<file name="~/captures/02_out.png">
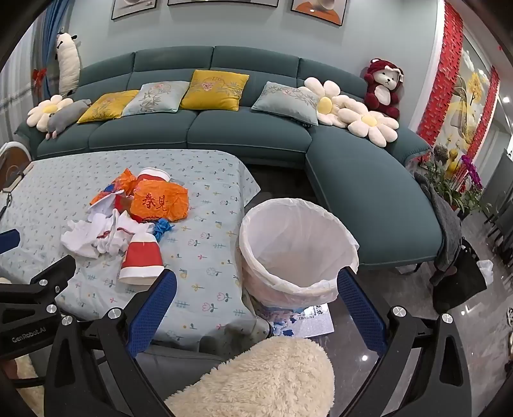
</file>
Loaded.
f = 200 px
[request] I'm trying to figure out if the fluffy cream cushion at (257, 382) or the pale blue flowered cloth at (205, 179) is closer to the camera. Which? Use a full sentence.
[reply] Of the pale blue flowered cloth at (205, 179) and the fluffy cream cushion at (257, 382), the one nearer the lens is the fluffy cream cushion.
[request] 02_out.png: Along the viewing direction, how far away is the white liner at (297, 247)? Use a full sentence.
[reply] The white liner at (297, 247) sits 21.8 inches from the camera.
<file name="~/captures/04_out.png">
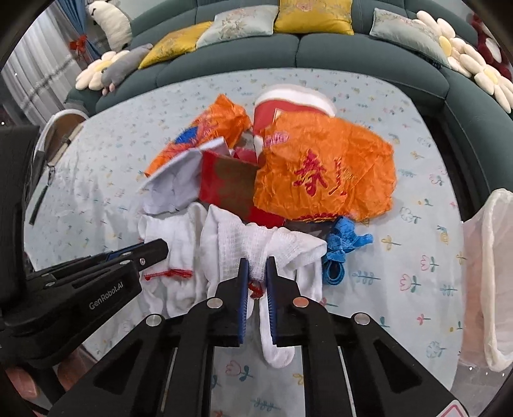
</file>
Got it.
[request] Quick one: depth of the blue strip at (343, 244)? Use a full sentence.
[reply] Looking through the camera, the blue strip at (343, 244) is about 5.5 inches away.
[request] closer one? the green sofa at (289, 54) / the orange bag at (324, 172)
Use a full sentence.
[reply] Between the green sofa at (289, 54) and the orange bag at (324, 172), the one more in the foreground is the orange bag.
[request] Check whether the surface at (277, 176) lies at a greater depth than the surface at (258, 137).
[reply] no
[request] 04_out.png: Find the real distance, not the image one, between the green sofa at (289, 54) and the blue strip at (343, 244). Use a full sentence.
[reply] Between the green sofa at (289, 54) and the blue strip at (343, 244), the distance is 31.4 inches.
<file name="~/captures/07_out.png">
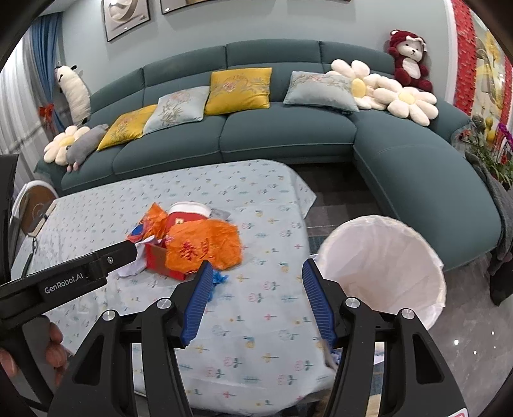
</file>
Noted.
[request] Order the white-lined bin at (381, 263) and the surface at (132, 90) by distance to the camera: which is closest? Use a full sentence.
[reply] Between the white-lined bin at (381, 263) and the surface at (132, 90), the one that comes first in depth is the white-lined bin at (381, 263).
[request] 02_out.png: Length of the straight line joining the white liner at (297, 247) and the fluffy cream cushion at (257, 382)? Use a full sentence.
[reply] The vector from the white liner at (297, 247) to the fluffy cream cushion at (257, 382) has a length of 16.7 inches.
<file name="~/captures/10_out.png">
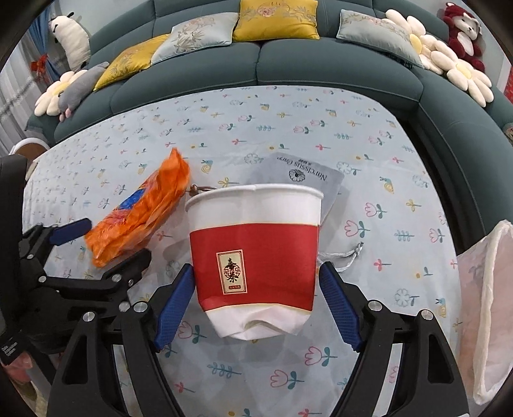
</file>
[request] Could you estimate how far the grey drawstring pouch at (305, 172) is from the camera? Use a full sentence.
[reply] From the viewpoint of this photo, the grey drawstring pouch at (305, 172) is 6.6 inches away.
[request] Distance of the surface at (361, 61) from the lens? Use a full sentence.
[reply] The picture puts the surface at (361, 61) at a depth of 19.8 inches.
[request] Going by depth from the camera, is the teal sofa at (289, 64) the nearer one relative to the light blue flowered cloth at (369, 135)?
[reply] no
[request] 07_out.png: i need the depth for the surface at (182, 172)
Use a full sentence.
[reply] The estimated depth of the surface at (182, 172) from the camera is 22.7 inches.
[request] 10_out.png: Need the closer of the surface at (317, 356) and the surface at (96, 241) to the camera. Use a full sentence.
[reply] When the surface at (317, 356) and the surface at (96, 241) are compared by distance to the camera, the closer is the surface at (317, 356).
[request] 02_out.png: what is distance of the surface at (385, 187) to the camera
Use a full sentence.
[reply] The surface at (385, 187) lies at roughly 29.1 inches from the camera.
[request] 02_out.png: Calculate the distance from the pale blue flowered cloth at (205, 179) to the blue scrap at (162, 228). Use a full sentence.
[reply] The actual distance between the pale blue flowered cloth at (205, 179) and the blue scrap at (162, 228) is close to 8.2 inches.
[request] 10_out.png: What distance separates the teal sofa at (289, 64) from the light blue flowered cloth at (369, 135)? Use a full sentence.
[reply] The real-world distance between the teal sofa at (289, 64) and the light blue flowered cloth at (369, 135) is approximately 21.3 inches.
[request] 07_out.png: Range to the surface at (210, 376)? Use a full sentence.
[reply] The camera sees the surface at (210, 376) at a depth of 8.0 inches.
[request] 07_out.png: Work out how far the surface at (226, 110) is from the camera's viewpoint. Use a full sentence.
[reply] The camera sees the surface at (226, 110) at a depth of 42.0 inches.
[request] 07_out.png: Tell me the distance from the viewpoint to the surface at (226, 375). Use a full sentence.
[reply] The distance between the lens and the surface at (226, 375) is 8.0 inches.
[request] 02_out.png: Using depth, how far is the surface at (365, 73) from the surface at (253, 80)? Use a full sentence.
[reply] A string stretched from the surface at (365, 73) to the surface at (253, 80) would measure 46.4 inches.
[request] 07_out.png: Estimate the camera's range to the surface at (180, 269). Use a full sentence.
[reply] Relative to the camera, the surface at (180, 269) sits at a depth of 11.6 inches.
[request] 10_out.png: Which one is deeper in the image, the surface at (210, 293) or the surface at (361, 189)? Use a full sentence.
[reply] Between the surface at (210, 293) and the surface at (361, 189), the one that lies farther from the camera is the surface at (361, 189).
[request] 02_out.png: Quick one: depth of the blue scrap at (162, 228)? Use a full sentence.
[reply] Judging by eye, the blue scrap at (162, 228) is 14.5 inches from the camera.
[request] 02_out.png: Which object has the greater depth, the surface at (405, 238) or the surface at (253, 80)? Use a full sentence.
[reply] Between the surface at (405, 238) and the surface at (253, 80), the more distant from the lens is the surface at (253, 80).
